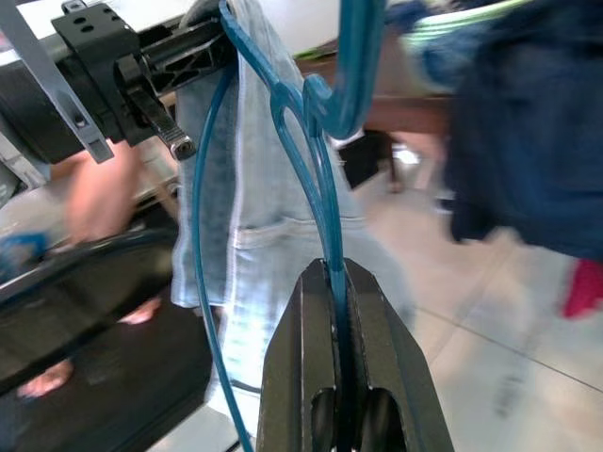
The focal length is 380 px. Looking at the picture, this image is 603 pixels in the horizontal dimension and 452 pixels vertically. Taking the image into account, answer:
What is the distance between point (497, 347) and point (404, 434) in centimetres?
99.2

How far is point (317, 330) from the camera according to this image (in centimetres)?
7.4

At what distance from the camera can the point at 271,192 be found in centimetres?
15.3

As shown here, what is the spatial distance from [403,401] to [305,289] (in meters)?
0.030

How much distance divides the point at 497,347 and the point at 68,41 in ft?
3.306

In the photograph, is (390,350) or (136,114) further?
(136,114)

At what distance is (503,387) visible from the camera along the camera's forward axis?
84.9 centimetres

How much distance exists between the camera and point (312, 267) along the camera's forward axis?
0.302 ft

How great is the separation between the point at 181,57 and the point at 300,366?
0.144m

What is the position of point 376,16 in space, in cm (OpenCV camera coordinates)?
(1.2, -3.2, 5.9)

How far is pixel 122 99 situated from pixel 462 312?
1003 mm

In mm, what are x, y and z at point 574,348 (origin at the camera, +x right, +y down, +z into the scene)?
(621, 288, 864)

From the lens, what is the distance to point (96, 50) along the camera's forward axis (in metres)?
0.164

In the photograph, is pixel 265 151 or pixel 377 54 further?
pixel 265 151

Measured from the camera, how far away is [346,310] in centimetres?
8.2

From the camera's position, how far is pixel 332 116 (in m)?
0.071

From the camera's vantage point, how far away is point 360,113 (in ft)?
0.219

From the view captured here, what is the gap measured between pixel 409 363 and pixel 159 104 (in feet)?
0.520

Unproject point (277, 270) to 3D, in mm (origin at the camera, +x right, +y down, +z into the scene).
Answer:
(-9, 19, 153)

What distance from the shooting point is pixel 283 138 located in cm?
13.7

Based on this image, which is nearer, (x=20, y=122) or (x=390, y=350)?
(x=390, y=350)
